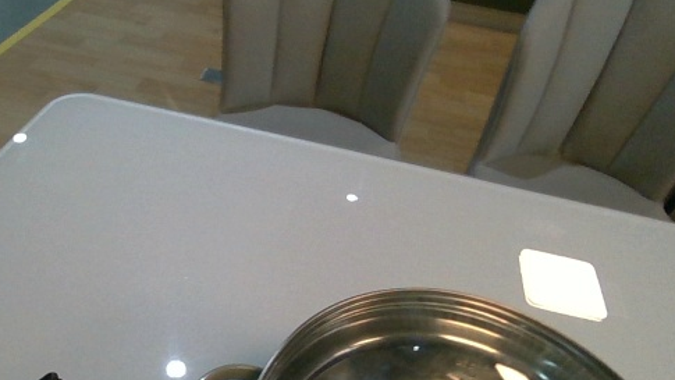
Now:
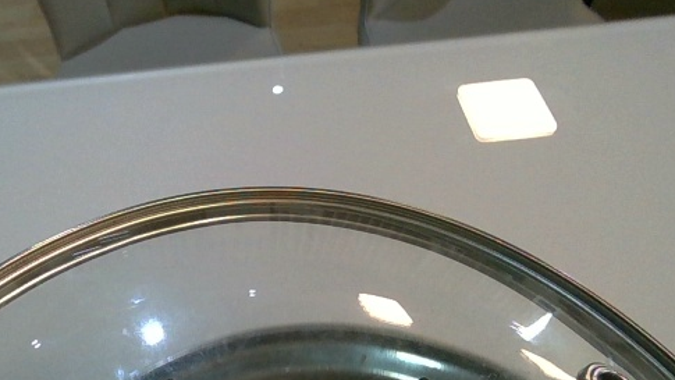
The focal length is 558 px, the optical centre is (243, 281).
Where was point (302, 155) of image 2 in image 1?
[433, 239]
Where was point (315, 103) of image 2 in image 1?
[449, 208]
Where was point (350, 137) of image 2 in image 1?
[470, 238]
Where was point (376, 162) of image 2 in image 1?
[486, 261]
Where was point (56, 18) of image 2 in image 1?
[230, 80]
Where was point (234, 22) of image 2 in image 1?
[368, 129]
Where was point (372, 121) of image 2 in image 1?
[489, 233]
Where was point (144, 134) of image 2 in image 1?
[319, 187]
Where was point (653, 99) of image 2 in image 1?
out of view
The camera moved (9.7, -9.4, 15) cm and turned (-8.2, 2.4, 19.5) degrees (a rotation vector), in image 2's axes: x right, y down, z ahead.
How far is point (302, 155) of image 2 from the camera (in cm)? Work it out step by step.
Same point in image 1: (433, 239)
Lens distortion: small
With the camera's turn undone = (433, 239) rotated by (8.2, -2.4, -19.5) degrees = (374, 101)
Shift in x = 374 − 302 = 72 px
Pixels from centre = 374 − 243 = 131 px
Depth = (focal length × move right − pixels from centre × move ahead) / shift = (558 × 9.7 − 131 × 15) / 72 = (5412.6 − 1965) / 72 = 3447.6 / 72 = 47.9 cm
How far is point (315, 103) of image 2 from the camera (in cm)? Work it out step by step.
Same point in image 1: (449, 208)
Lens distortion: small
With the camera's turn undone = (449, 208) rotated by (8.2, -2.4, -19.5) degrees = (380, 65)
Shift in x = 380 − 315 = 65 px
Pixels from centre = 380 − 243 = 137 px
Depth = (focal length × move right − pixels from centre × move ahead) / shift = (558 × 9.7 − 137 × 15) / 65 = (5412.6 − 2055) / 65 = 3357.6 / 65 = 51.7 cm
